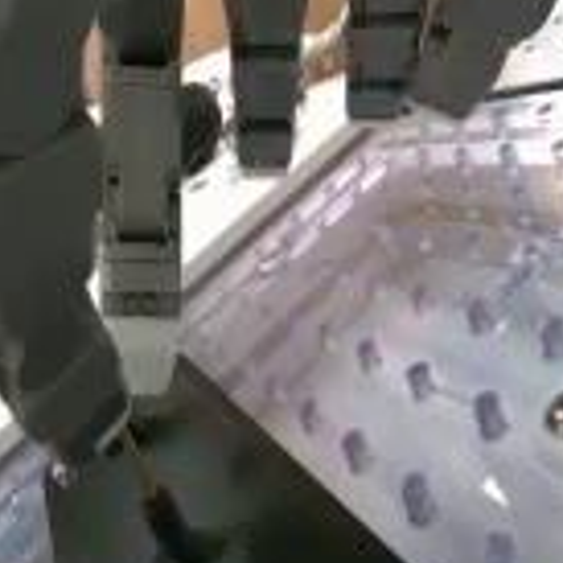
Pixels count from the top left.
For the spot at [207, 170] versus the spot at [334, 404], the deeper object is the spot at [207, 170].
The straight-line distance between the spot at [449, 330] and the spot at [207, 170] is 73.6 centimeters.
The camera is separated from the spot at [449, 330] by 17.5 centimeters.
The distance between the lens and the spot at [499, 330] is 16.4 centimeters.
Between the spot at [232, 445] and the spot at [211, 359], the object deeper in the scene is the spot at [211, 359].
